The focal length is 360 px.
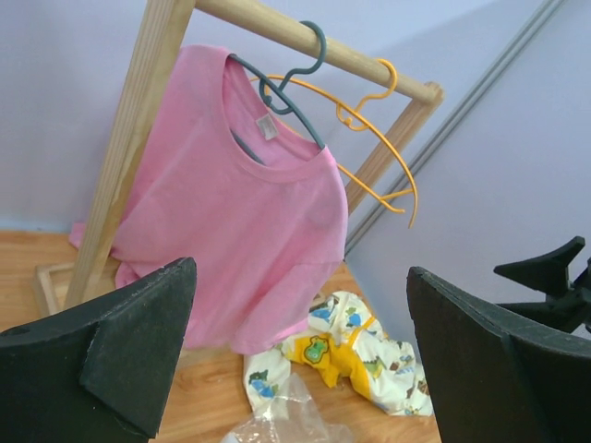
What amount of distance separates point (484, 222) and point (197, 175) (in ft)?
2.376

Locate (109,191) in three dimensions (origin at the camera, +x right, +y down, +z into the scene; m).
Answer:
(-0.213, -0.037, 0.398)

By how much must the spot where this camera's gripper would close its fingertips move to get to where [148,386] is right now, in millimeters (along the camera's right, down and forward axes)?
(-45, 29, -43)

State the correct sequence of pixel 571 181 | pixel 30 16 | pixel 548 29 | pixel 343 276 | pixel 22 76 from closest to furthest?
pixel 30 16 < pixel 22 76 < pixel 571 181 < pixel 548 29 < pixel 343 276

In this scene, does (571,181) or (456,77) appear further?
(456,77)

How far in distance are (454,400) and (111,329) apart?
9.2 cm

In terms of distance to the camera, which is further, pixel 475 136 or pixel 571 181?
pixel 475 136

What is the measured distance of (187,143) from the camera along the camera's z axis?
1.753 feet

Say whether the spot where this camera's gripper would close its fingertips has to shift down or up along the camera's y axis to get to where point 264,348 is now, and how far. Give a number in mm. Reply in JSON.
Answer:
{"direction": "down", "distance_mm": 168}

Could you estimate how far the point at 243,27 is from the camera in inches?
14.09

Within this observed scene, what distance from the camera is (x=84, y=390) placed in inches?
2.94

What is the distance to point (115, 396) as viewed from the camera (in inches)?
3.43

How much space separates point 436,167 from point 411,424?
0.666 m

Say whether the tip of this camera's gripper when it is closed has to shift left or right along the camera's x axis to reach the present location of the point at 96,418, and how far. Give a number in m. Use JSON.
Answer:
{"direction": "left", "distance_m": 0.045}

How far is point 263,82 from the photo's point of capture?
461 mm

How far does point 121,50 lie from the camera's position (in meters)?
0.548

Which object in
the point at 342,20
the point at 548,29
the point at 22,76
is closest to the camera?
the point at 22,76

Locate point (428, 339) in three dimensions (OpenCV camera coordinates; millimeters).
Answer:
(43, 38, 121)

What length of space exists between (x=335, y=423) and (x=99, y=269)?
1.794 ft

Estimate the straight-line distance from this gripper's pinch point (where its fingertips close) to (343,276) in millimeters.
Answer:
983

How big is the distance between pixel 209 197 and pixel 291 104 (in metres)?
0.192

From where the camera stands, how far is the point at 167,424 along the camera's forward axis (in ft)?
1.872

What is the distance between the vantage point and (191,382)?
0.638 meters

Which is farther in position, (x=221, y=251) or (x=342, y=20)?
(x=342, y=20)

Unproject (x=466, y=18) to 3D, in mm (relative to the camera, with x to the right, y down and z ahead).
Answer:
(359, -447, 773)

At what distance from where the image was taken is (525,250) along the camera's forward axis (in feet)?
2.731

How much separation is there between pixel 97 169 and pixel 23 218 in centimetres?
17.1
